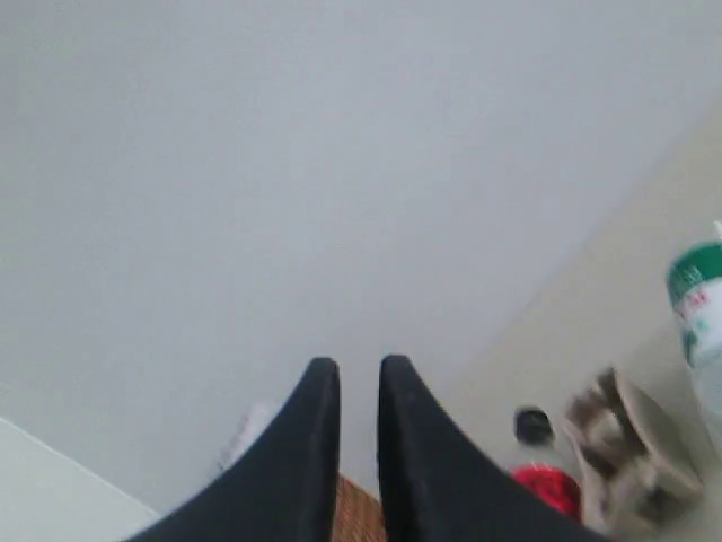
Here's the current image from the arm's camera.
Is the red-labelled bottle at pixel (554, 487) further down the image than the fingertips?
Yes.

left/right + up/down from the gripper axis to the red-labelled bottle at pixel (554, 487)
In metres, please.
The in-plane displacement from the gripper axis to the red-labelled bottle at pixel (554, 487) amounts to 0.145 metres to the right and 0.233 metres down.

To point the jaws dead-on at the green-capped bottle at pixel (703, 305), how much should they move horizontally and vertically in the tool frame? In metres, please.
The sideways and vertical offset from the gripper's axis to the green-capped bottle at pixel (703, 305) is 0.210 metres to the right and 0.079 metres down.

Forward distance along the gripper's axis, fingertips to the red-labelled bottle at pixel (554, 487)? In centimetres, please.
Roughly 21.9 centimetres ahead of the tips.

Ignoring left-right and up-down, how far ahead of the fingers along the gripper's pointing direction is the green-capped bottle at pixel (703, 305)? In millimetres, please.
Approx. 202 millimetres.

